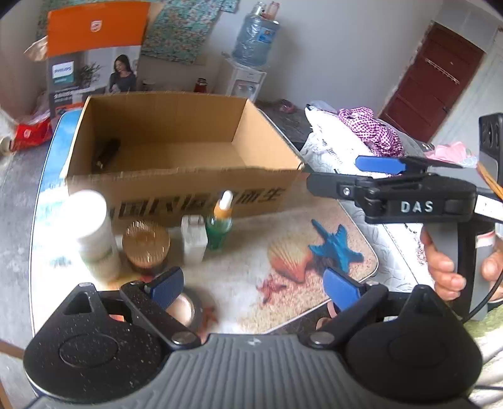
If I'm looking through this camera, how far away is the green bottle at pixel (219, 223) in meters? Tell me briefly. Roughly 0.289 meters from the viewpoint.
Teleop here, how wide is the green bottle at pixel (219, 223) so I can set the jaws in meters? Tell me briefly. Looks like 0.032 meters.
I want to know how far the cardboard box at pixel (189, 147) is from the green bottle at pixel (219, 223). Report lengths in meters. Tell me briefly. 0.246 meters
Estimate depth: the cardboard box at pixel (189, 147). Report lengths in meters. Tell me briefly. Roughly 0.460 meters from the viewpoint.
